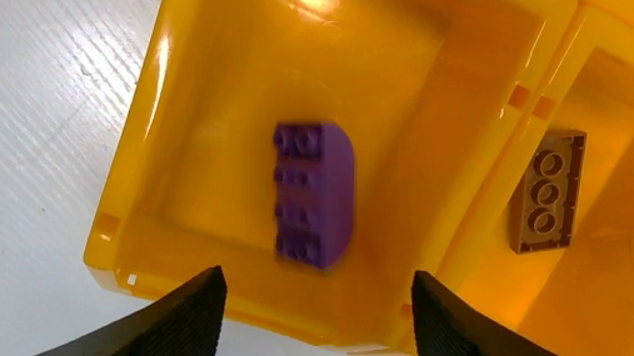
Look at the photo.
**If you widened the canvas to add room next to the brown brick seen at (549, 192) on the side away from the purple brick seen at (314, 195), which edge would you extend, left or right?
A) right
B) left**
A)

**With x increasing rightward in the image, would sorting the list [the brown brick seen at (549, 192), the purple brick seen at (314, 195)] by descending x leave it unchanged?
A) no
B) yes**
B)

